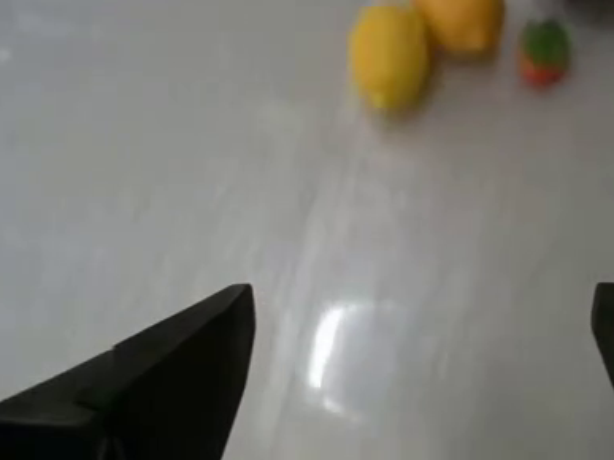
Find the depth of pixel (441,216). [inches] Roughly 11.6 inches.
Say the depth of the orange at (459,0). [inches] Roughly 10.9 inches.
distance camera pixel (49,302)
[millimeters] Roughly 355 millimeters.
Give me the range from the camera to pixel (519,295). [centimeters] Roughly 27.2 centimeters.
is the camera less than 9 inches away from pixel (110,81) No.
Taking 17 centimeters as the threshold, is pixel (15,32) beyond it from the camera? Yes.
